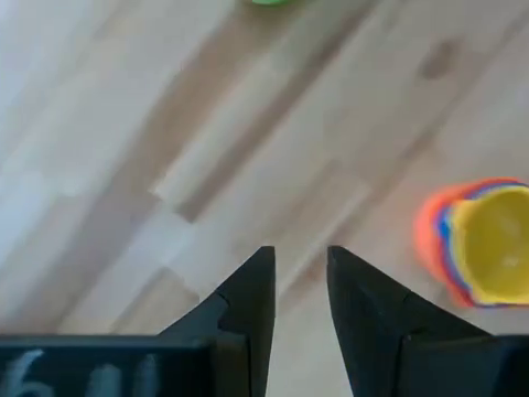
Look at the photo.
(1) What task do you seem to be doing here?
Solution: I seem to be handling or stacking colorful cups on a wooden surface.
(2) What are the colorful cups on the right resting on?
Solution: A wooden surface
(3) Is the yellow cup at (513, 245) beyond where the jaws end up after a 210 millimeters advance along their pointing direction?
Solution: Nope.
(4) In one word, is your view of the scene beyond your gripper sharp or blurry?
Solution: Blurry
